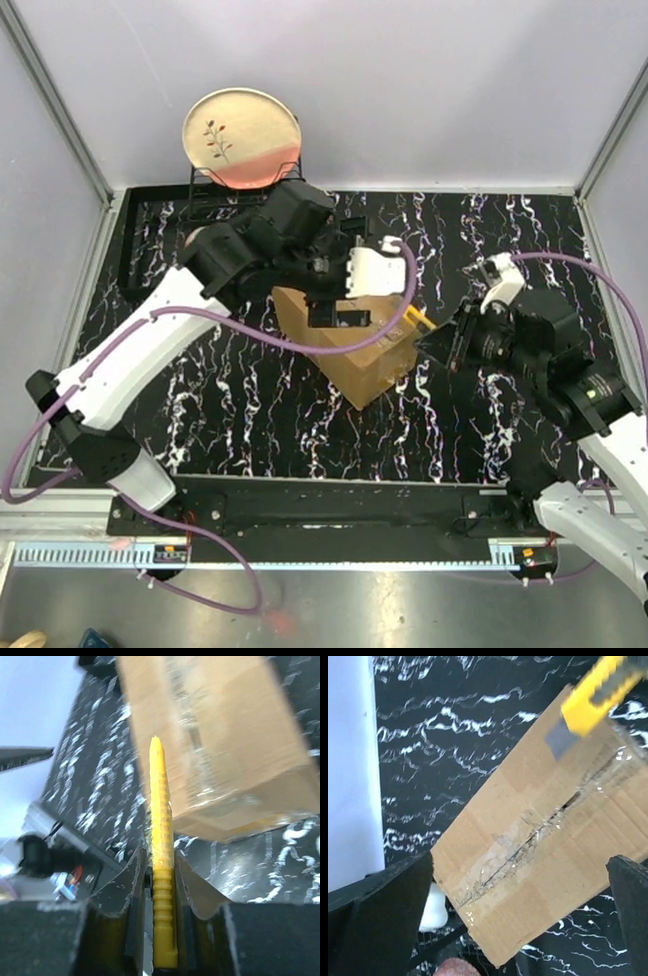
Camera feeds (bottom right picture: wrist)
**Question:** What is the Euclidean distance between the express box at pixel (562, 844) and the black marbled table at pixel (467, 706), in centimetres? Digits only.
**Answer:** 35.3

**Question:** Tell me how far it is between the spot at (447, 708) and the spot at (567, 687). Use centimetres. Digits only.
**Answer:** 34.3

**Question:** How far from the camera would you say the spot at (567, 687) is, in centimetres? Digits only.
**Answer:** 26.1

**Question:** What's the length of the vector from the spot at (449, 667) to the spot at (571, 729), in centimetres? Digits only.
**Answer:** 45.1

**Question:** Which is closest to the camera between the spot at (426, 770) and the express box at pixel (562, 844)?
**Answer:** express box at pixel (562, 844)

